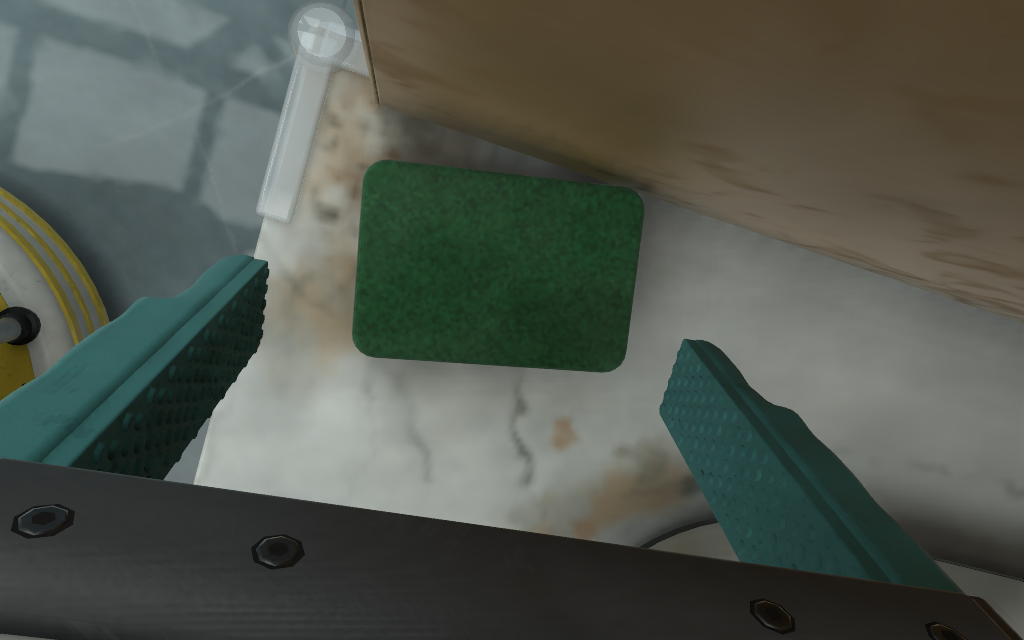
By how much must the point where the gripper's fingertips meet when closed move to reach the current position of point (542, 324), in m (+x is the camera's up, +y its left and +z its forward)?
(0.004, -0.020, 0.049)

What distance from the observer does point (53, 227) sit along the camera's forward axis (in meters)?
1.004

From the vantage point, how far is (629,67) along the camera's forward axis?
0.365 ft

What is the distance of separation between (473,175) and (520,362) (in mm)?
65

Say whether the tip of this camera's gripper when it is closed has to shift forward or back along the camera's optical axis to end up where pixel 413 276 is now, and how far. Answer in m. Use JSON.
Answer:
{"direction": "forward", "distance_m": 0.039}

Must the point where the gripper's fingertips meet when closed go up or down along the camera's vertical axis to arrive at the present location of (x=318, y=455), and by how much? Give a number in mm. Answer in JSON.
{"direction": "down", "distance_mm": 46}

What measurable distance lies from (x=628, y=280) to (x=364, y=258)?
0.089 metres

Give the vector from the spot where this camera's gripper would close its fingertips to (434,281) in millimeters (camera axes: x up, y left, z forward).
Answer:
(18, 16, 41)

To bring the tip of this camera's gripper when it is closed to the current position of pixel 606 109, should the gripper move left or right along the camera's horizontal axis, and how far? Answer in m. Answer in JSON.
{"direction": "right", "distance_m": 0.030}

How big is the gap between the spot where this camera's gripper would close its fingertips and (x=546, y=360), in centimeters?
5.6

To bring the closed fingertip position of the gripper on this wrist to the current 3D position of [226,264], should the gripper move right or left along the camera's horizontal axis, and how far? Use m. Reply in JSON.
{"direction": "left", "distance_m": 0.058}

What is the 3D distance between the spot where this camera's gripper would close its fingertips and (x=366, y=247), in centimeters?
5.9

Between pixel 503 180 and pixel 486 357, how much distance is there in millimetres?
59

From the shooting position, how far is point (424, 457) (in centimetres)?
26.8

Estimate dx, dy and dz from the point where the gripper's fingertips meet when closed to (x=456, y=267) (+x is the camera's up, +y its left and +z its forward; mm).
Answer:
(23, 8, 41)

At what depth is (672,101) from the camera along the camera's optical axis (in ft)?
0.404

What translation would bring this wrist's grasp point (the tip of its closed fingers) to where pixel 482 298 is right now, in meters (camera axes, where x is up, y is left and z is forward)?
(0.013, 0.000, 0.044)

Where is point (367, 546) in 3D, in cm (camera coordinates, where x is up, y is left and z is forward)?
(-2.2, 1.4, 6.8)

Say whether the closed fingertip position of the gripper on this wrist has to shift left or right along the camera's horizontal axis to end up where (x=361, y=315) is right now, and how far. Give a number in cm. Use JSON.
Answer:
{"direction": "left", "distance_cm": 3.9}

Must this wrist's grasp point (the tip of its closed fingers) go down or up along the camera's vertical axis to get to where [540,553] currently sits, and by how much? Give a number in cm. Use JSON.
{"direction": "down", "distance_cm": 1.9}
